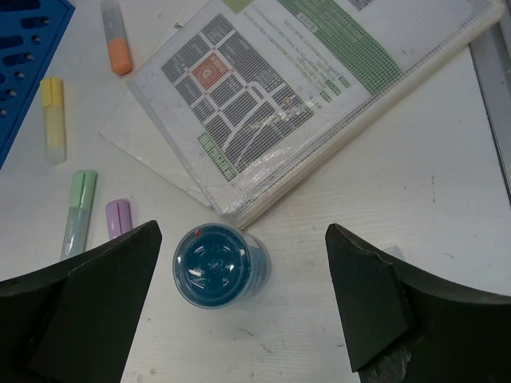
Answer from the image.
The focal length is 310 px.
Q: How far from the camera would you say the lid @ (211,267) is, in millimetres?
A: The lid @ (211,267) sits about 229 mm away.
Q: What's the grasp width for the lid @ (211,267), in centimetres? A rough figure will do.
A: Around 6 cm across.
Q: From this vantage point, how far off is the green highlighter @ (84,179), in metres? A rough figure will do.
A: I'd say 0.35 m.
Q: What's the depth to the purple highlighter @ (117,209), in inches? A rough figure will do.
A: About 13 in.
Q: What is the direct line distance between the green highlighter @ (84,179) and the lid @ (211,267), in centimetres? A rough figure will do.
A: I get 22 cm.
